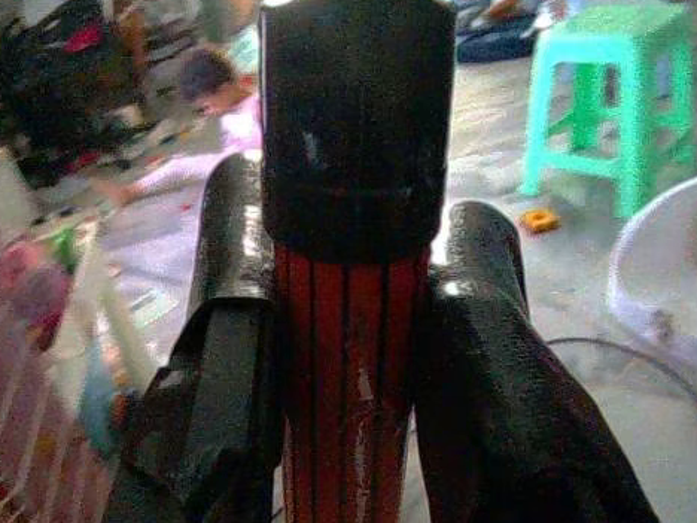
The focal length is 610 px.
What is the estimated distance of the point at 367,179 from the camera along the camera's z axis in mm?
65

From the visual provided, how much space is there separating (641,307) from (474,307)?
1.14m

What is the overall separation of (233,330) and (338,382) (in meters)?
0.02

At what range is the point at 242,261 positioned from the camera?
3.09 inches

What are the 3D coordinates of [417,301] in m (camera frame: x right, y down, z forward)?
(0.009, 0.005, 0.078)

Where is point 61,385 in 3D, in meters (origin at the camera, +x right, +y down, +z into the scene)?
(-0.371, 0.160, 0.761)

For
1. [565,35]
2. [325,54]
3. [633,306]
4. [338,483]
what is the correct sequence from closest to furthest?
[325,54] → [338,483] → [633,306] → [565,35]

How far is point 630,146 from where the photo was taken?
4.475 feet

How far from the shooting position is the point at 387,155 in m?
0.06

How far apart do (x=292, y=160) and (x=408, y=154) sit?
1.2 centimetres

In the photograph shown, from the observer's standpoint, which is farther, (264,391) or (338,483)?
(338,483)

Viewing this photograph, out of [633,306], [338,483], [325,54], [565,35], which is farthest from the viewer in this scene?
[565,35]

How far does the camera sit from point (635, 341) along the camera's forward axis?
1.13 m

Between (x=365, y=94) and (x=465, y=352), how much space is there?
1.23 inches

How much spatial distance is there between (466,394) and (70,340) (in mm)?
848

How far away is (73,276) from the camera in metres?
0.93

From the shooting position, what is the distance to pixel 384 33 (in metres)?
0.06

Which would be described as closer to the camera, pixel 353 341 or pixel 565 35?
pixel 353 341

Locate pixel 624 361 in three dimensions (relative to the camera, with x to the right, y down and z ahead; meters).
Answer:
(0.485, 0.175, 1.108)

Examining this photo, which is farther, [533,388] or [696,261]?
[696,261]

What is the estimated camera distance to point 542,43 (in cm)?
143.0

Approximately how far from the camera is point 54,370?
75.2cm
